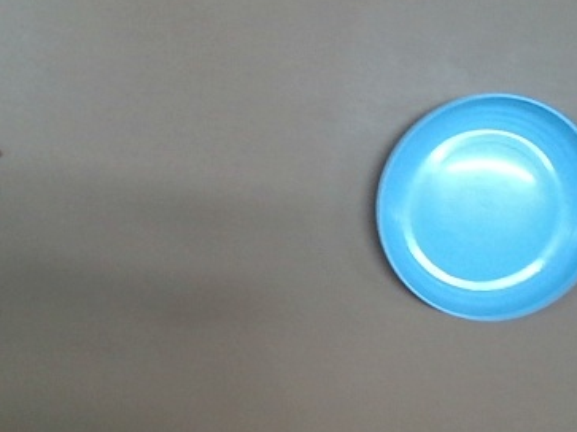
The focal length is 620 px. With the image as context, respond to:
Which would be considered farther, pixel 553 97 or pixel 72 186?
pixel 72 186

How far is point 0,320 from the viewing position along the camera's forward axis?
23.38 inches

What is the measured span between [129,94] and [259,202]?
0.498ft

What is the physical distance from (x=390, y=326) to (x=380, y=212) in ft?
0.372

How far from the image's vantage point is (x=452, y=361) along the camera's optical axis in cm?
56.8

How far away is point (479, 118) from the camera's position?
0.537m

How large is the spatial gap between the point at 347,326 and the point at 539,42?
305 mm

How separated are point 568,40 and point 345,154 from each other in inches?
8.52

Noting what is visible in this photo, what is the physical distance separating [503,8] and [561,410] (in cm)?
37.3

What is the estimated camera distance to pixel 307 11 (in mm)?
546

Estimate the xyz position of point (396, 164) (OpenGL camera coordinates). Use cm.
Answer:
(9.4, 4.5, -53.6)

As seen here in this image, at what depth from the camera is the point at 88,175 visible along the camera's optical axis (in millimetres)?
574

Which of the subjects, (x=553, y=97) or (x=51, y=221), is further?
(x=51, y=221)

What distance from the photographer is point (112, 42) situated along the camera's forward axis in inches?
22.03

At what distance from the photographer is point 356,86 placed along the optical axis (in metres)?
0.550

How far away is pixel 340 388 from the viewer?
0.579 meters

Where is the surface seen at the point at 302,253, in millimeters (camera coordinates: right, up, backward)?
(14, -35, -568)

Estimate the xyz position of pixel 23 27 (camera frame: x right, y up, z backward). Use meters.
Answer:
(-0.237, 0.168, -0.564)

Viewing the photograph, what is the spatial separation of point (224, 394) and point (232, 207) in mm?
182

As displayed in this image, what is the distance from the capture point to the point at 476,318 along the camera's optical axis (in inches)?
21.12
